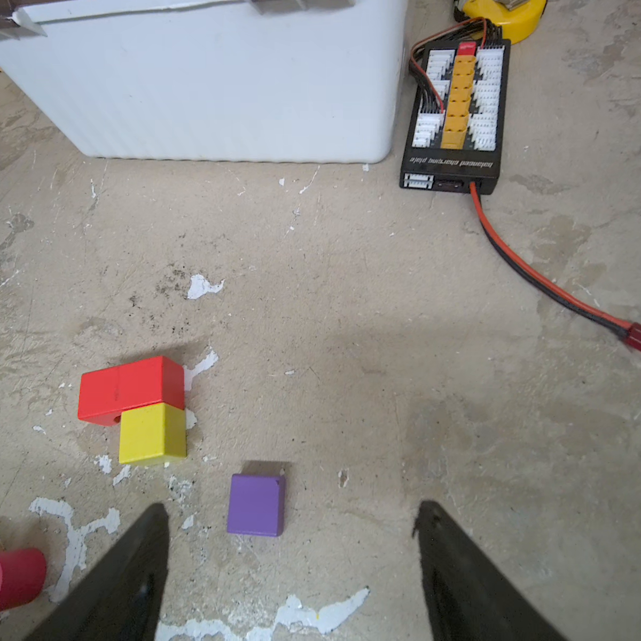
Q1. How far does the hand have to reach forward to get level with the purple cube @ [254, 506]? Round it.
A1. Estimated 3 inches.

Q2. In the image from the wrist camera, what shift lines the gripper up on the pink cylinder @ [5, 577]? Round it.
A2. About 6 inches left and 5 inches down.

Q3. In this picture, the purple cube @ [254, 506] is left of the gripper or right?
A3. Left, that's it.

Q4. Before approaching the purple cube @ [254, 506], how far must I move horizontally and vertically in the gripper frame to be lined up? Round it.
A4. Move the gripper 1 inch left and 4 inches down.

